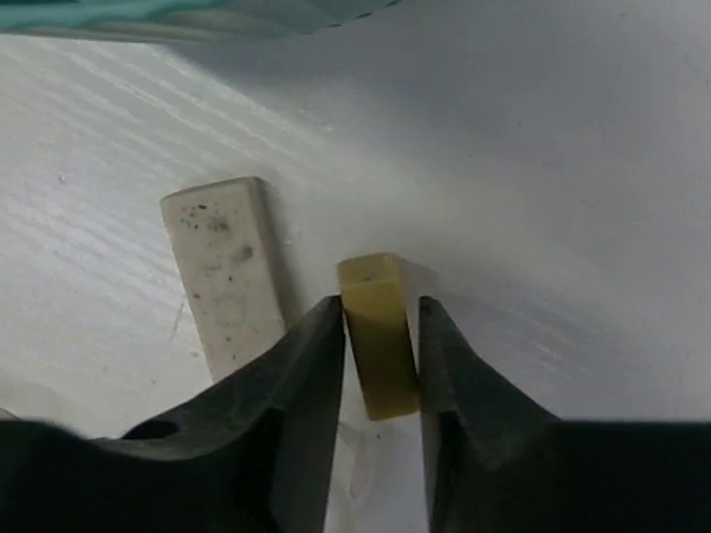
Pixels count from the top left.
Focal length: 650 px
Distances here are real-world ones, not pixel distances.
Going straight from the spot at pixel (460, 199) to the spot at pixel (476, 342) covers 4.8 cm.
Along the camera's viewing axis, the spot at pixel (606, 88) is 14.0 cm out.
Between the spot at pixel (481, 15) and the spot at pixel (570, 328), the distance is 7.8 cm.
